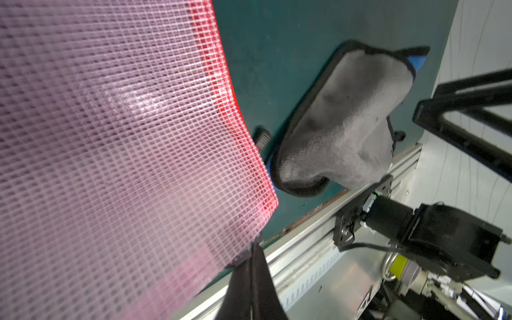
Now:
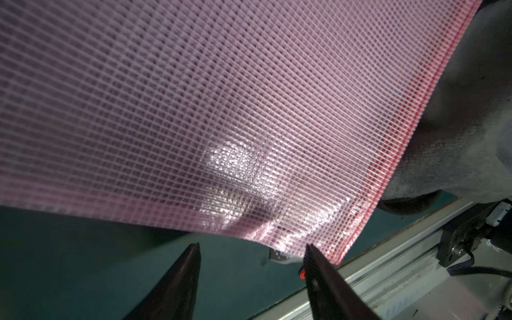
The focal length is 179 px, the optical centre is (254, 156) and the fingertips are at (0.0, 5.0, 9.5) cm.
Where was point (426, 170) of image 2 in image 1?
[310, 156]
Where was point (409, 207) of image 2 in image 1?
[304, 192]
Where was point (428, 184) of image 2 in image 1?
[312, 168]
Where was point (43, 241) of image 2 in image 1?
out of view
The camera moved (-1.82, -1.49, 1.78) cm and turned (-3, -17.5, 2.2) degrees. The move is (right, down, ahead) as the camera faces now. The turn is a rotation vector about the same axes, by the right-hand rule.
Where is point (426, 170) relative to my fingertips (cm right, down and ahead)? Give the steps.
In image 1: (310, 156)
Lens distortion: small
Without the rotation = (310, 156) rotated by (3, 17.5, -2.2) degrees = (379, 142)
Parallax in x = 379 - 426 = -47 px
Pixels from centre = 379 - 254 = 125 px
Depth = (focal length · move right - pixels from centre · move ahead) / parallax = (179 · (-1.82) - 125 · 1.78) / (-47) = (-325.78 - 222.5) / (-47) = -548.28 / (-47) = 11.7 cm
Right of the camera = (x - centre x) · depth / focal length = (426 - 254) · 11.7 / 179 = 11.2 cm
Down from the camera = (y - centre y) · depth / focal length = (170 - 156) · 11.7 / 179 = 0.9 cm
From the fingertips = (right, down, depth) - fingertips = (11.2, 0.9, 11.7) - (0.0, 5.0, 9.5) = (11.2, -4.1, 2.2) cm
Between the fingers? no
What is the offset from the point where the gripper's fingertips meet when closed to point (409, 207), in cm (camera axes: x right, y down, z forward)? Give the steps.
In image 1: (304, 192)
Lens distortion: small
Without the rotation = (304, 192) rotated by (3, 17.5, -2.2) degrees = (371, 184)
Parallax in x = 371 - 409 = -38 px
Pixels from centre = 371 - 254 = 117 px
Depth = (focal length · move right - pixels from centre · move ahead) / parallax = (179 · (-1.82) - 117 · 1.78) / (-38) = (-325.78 - 208.26) / (-38) = -534.04 / (-38) = 14.1 cm
Right of the camera ≈ 12.2 cm
Down from the camera ≈ 3.7 cm
From the fingertips = (right, down, depth) - fingertips = (12.2, 3.7, 14.1) - (0.0, 5.0, 9.5) = (12.2, -1.3, 4.6) cm
Between the fingers? no
